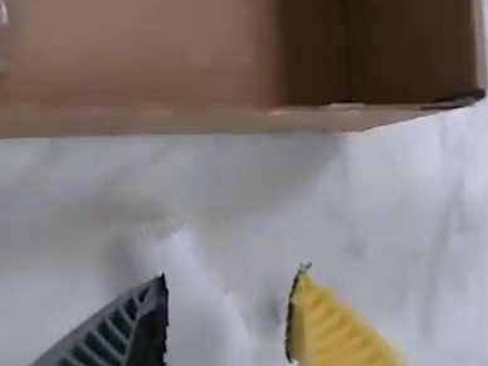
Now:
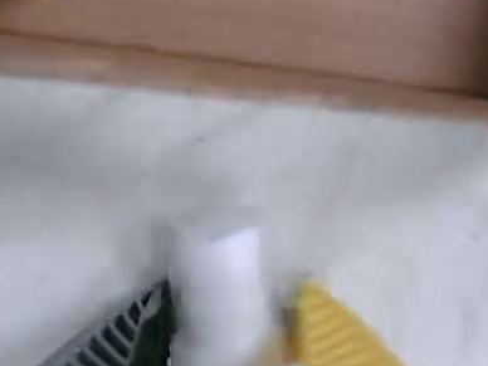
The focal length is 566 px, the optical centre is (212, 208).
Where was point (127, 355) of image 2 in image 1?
on the gripper
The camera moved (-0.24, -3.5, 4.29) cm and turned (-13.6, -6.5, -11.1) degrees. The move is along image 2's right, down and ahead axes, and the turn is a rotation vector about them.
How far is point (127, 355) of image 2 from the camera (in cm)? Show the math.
In image 1: it moves with the camera, so can't triangulate
Depth ≈ 10.8 cm
